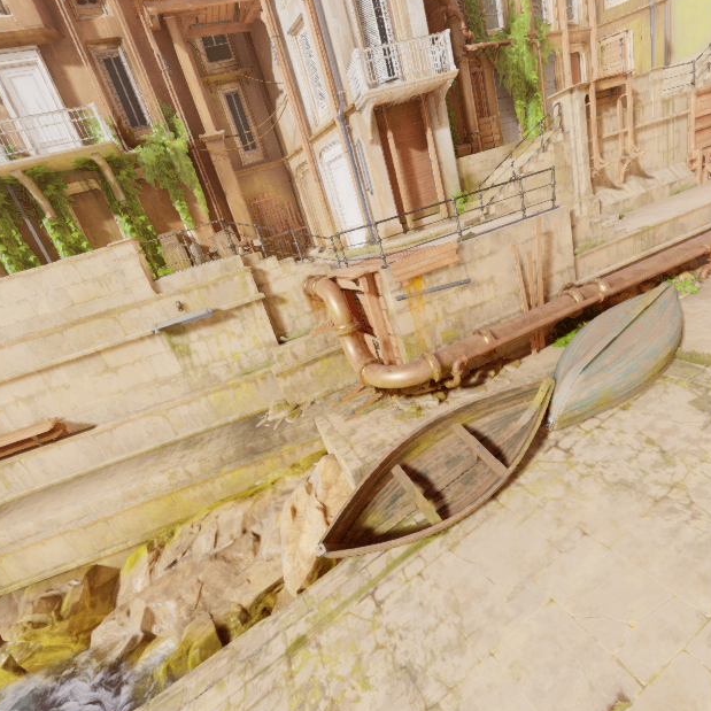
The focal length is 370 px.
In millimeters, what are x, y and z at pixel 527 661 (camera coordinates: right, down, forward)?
(2167, 3846, 4634)

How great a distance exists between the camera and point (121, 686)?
25.8ft

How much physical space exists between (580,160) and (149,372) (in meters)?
15.7

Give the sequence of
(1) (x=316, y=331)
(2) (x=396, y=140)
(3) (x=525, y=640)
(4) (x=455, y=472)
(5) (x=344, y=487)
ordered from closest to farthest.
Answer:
(3) (x=525, y=640), (4) (x=455, y=472), (5) (x=344, y=487), (1) (x=316, y=331), (2) (x=396, y=140)

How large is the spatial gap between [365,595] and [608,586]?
362 centimetres

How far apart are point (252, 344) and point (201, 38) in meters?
14.2

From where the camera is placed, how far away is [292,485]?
9.50m

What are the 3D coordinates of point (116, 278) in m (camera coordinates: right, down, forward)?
(-6.42, -2.06, 9.86)

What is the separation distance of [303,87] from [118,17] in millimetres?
6483

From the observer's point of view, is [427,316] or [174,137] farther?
[174,137]

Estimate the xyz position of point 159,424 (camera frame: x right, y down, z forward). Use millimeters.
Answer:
(-5779, 2030, 10805)

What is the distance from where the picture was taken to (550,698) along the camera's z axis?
4.25 meters

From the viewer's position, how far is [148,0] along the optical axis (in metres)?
12.4

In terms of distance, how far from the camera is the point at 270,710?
5462 millimetres

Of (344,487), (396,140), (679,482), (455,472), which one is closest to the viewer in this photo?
(679,482)

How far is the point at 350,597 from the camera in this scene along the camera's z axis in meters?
6.36

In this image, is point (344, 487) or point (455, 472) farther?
point (344, 487)

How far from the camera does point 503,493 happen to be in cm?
685

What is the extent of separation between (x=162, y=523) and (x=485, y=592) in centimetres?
817

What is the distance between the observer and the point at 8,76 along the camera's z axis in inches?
477

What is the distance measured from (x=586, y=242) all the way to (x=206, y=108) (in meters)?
14.3

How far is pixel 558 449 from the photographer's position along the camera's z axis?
7.11 m

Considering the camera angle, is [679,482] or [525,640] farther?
[679,482]
